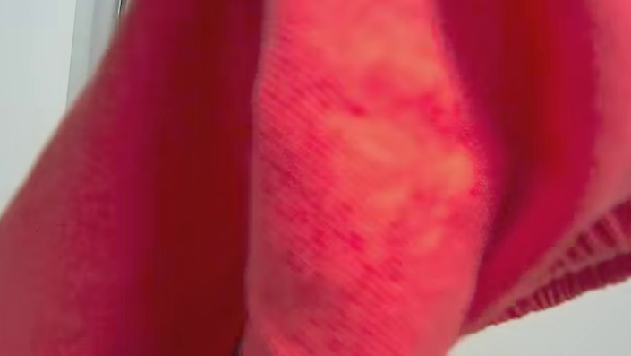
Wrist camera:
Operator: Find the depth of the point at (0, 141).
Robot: 20.3in.
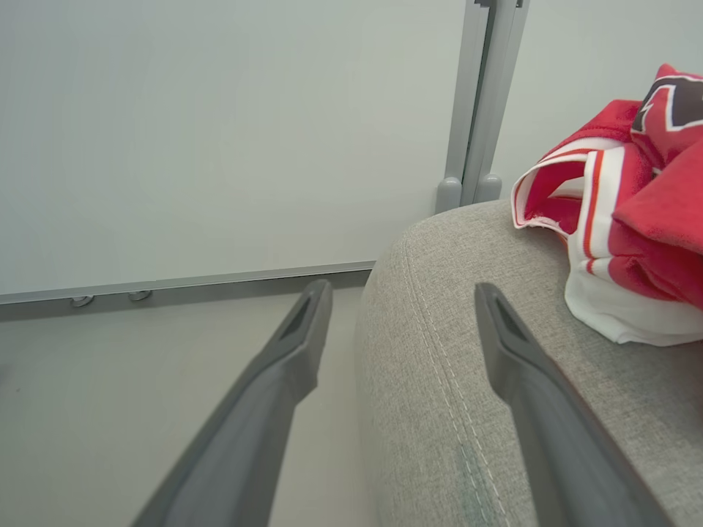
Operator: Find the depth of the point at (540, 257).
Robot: 8.8in.
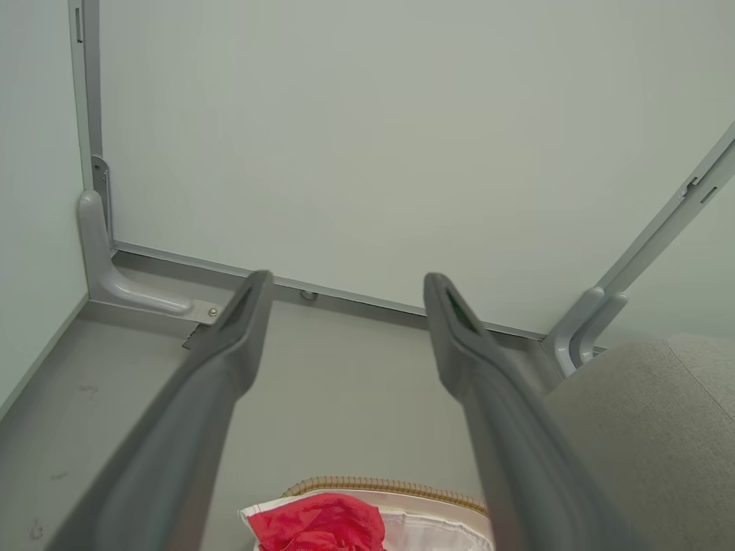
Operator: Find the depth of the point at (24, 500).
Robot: 15.4in.
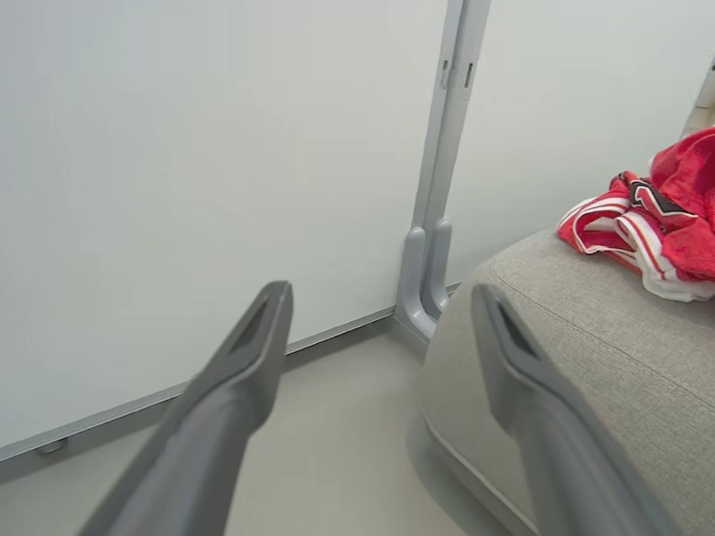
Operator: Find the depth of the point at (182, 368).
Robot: 24.2in.
